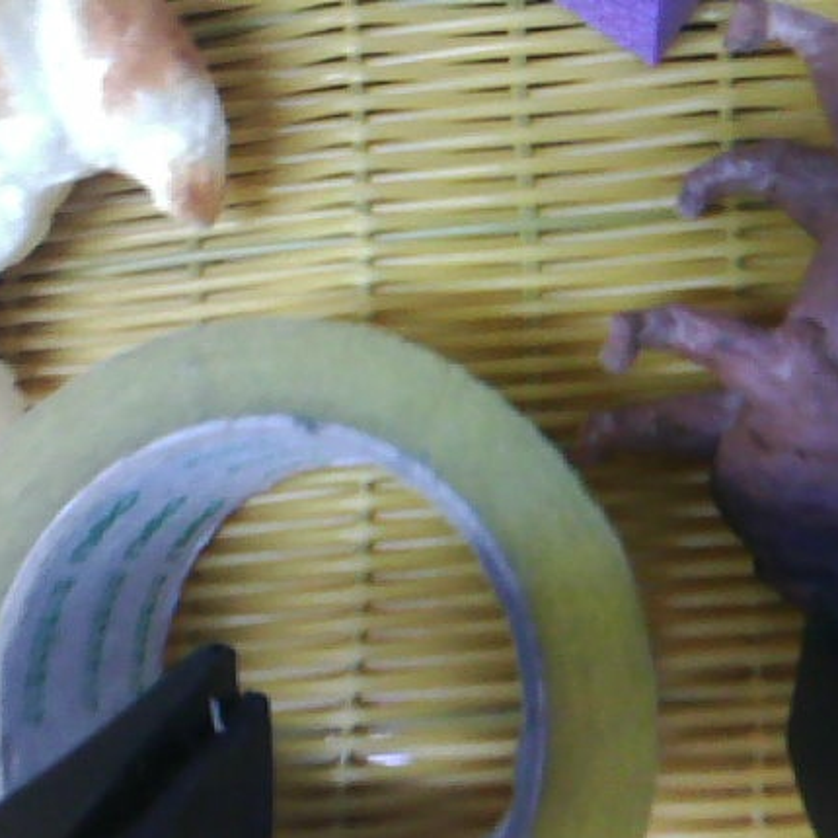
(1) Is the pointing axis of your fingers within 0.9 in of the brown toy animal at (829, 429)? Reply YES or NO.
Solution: NO
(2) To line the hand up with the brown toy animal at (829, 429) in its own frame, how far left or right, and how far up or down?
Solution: right by 4.7 cm, then up by 2.1 cm
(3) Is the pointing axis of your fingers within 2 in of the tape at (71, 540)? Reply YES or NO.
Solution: NO
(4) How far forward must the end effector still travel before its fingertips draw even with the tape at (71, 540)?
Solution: around 3.1 cm
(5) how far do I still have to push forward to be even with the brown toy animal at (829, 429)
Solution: around 4.3 cm
